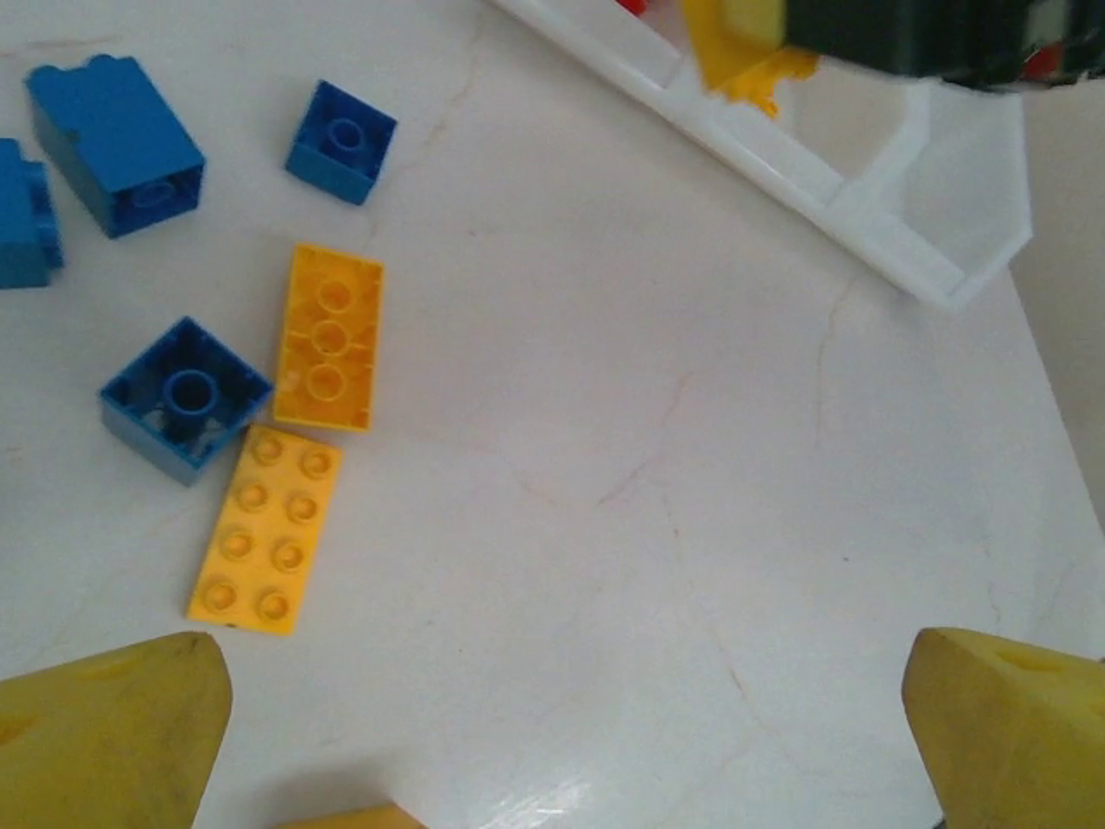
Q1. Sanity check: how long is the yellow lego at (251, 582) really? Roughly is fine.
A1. approximately 6 centimeters

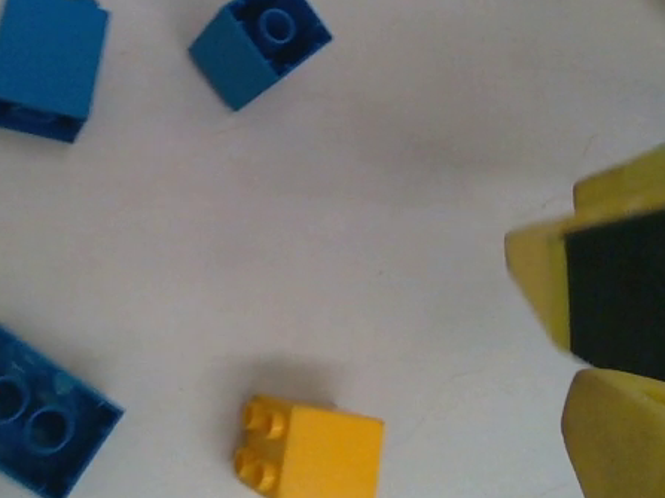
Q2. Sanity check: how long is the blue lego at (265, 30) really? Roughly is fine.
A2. approximately 5 centimeters

